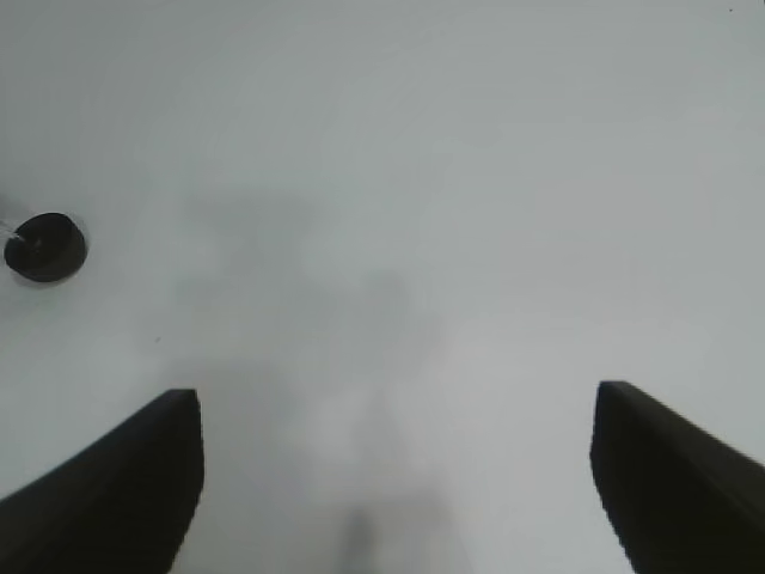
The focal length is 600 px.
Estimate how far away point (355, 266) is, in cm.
39.3
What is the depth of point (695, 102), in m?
0.449
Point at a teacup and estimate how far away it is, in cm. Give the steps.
Location: (46, 248)
Edges: (21, 225), (72, 275)
Span in pixels = sqrt((72 - 21)^2 + (275 - 225)^2) = 71 px
Actual span: about 4.6 cm
Depth = focal length * actual span / span in pixels = 600 * 4.6 / 71 = 38.9 cm
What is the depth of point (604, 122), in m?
0.444
